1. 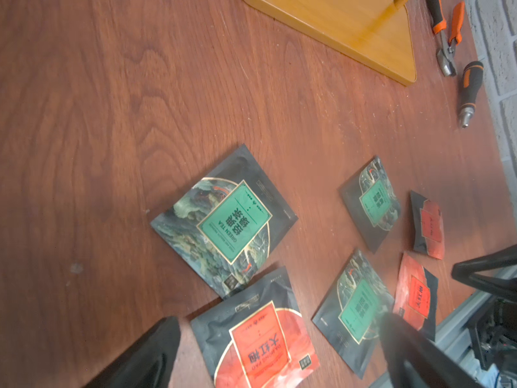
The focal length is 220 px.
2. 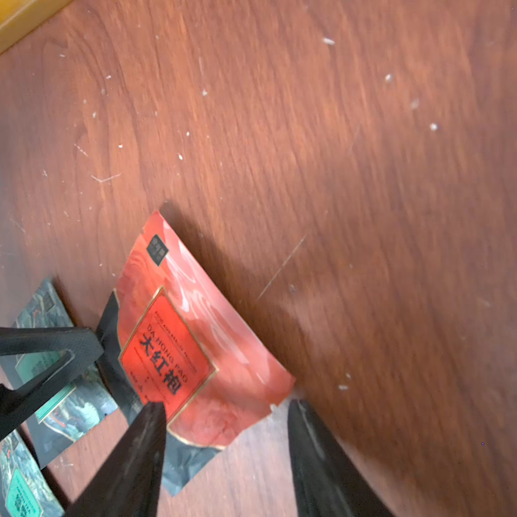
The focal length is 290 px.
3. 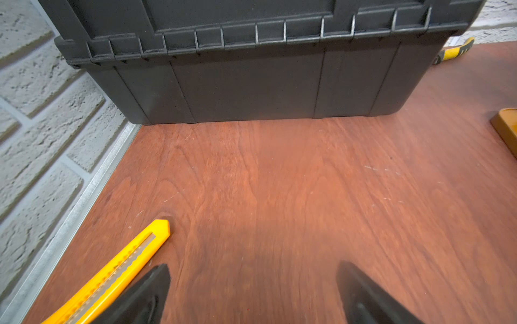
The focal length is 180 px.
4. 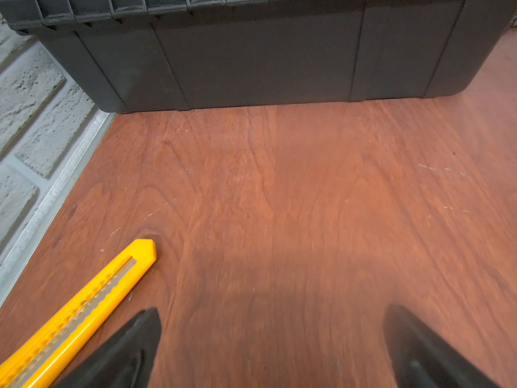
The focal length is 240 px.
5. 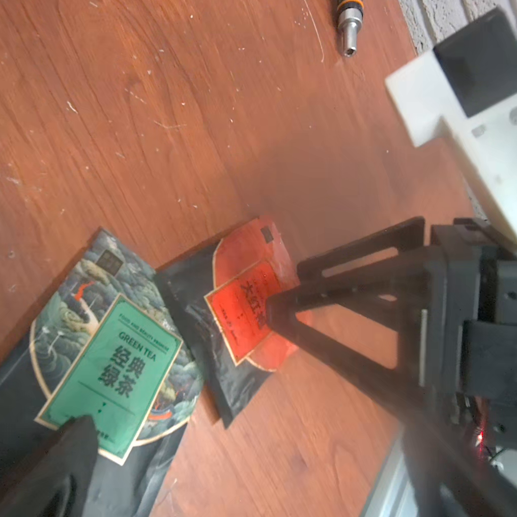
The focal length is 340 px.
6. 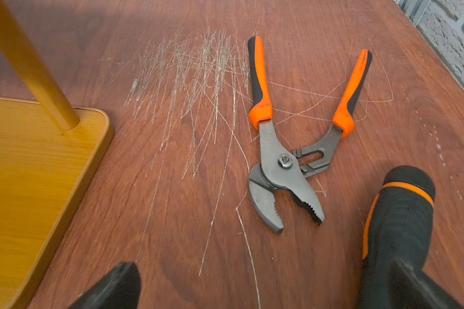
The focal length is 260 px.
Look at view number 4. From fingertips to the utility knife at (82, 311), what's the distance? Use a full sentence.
From the fingertips, the distance to the utility knife at (82, 311) comes to 14 centimetres.
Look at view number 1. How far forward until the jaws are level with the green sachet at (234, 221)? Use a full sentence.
The along-axis distance from the fingertips to the green sachet at (234, 221) works out to 8 centimetres.
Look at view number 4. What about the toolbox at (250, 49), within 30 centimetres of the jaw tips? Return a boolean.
true
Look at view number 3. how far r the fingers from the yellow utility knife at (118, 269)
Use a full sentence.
From the end effector fingertips to the yellow utility knife at (118, 269) it is 15 centimetres.
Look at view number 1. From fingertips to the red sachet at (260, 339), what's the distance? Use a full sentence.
The gap between the jaw tips and the red sachet at (260, 339) is about 10 centimetres.
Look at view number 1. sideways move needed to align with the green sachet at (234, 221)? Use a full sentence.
Centering the tool tip on the green sachet at (234, 221) calls for a sideways translation of 4 centimetres left.
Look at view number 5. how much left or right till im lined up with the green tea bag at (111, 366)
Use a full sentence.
The sideways correction needed to align the end effector with the green tea bag at (111, 366) is 6 centimetres left.
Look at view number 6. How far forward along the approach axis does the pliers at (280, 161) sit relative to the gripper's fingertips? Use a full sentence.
Along where the gripper points, the separation between its tips and the pliers at (280, 161) is 9 centimetres.
